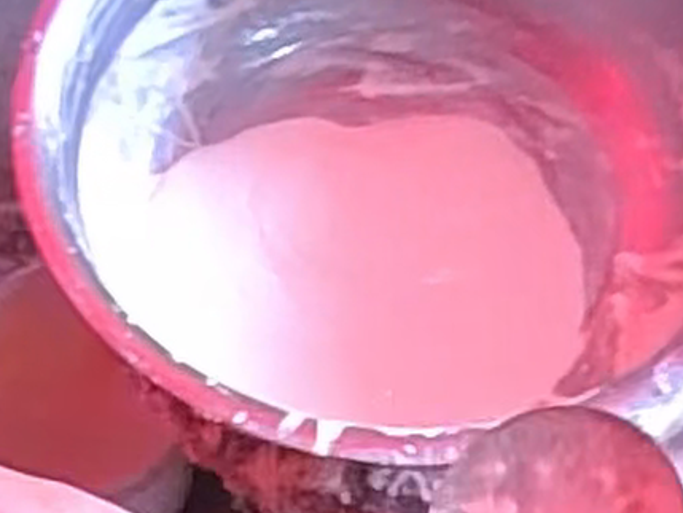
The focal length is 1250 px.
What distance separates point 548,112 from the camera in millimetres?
1061

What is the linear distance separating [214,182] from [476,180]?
8.06 inches

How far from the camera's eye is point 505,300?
3.121 ft

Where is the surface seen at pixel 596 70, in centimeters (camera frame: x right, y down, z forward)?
(20.5, -15.0, 105.9)

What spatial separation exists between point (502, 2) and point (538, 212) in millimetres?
205

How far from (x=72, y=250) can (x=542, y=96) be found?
1.473 ft

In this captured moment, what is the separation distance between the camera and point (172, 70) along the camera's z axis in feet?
3.401

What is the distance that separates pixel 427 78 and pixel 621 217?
0.195 m

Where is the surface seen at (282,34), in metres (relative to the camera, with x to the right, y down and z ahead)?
(-0.052, -0.190, 1.083)

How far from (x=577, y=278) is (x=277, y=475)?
0.273 meters

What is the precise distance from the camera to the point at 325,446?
736 millimetres

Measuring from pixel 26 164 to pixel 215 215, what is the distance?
0.195 m

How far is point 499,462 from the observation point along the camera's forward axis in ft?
1.594

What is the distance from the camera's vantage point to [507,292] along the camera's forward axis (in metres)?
0.951

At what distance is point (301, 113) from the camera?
3.486ft

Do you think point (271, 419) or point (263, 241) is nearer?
point (271, 419)

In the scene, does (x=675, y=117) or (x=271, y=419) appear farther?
(x=675, y=117)

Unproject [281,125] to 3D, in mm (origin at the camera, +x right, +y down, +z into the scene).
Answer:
(-51, -108, 1038)

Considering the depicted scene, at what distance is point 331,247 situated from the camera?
0.962 meters

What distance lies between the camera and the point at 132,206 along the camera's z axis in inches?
39.65
